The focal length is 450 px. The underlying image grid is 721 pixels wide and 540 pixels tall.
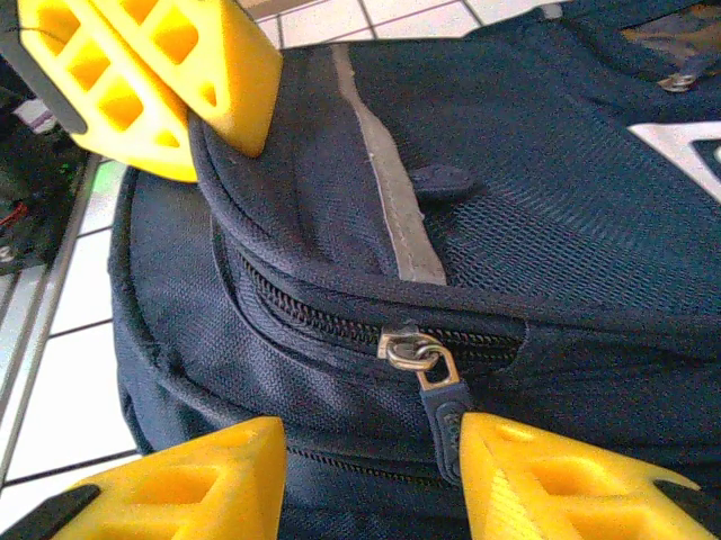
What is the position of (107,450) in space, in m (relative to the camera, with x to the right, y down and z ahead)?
(-0.148, 0.103, 0.257)

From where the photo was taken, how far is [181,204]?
0.134 m

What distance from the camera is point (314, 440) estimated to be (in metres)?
0.103

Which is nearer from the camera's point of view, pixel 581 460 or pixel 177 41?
pixel 581 460

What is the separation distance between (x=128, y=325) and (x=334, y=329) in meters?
0.056

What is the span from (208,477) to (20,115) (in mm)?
478

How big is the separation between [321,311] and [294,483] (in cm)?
5.1

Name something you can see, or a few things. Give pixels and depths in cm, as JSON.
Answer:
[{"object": "metal zip slider", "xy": [411, 347], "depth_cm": 9.1}]

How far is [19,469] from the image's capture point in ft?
0.861

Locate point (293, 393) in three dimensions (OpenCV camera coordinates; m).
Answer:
(-0.015, 0.027, 0.103)

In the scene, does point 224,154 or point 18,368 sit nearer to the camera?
point 224,154

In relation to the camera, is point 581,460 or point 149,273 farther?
point 149,273

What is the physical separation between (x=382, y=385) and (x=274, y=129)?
83mm

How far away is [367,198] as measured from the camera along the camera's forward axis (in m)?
0.107

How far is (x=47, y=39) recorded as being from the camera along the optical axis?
0.367 ft

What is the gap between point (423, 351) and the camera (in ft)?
0.297

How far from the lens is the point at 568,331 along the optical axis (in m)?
0.095

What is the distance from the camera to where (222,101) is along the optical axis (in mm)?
109
